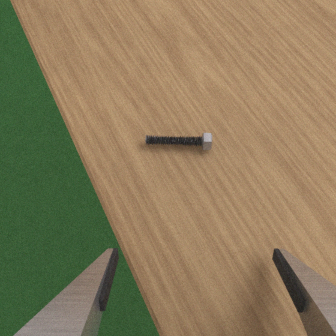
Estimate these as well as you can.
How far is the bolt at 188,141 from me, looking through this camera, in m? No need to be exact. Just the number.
0.15

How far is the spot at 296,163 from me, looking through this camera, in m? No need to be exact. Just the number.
0.15

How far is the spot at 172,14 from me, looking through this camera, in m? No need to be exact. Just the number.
0.20

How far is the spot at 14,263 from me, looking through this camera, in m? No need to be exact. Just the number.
0.92

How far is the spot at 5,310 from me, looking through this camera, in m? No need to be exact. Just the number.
0.86

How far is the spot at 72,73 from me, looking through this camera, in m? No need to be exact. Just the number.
0.18

